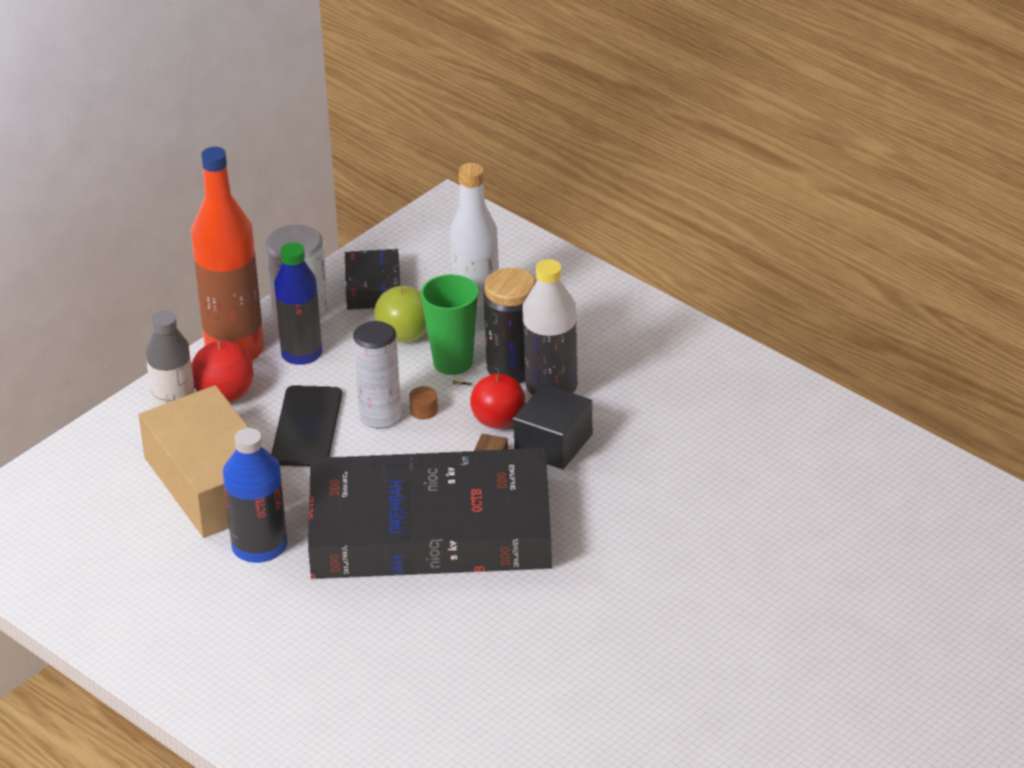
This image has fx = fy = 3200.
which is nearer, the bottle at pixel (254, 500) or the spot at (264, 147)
bottle at pixel (254, 500)
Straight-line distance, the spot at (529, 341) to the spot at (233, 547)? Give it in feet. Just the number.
1.5
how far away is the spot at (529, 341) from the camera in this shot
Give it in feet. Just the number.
12.8
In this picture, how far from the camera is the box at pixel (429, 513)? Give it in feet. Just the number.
12.3
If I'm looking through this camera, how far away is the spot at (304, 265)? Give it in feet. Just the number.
13.0
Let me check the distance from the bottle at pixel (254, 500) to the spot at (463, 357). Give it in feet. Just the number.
1.4
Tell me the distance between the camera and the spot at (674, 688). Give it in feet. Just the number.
11.7
